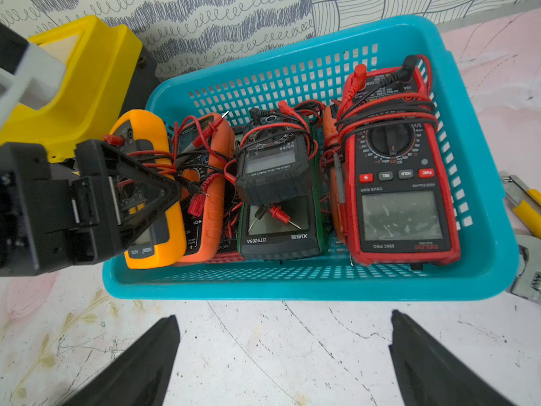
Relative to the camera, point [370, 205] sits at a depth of 0.191 metres.
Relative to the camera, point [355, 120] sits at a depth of 0.204 metres.
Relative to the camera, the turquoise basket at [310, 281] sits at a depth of 0.176 metres.
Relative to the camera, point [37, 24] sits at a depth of 0.389 metres.
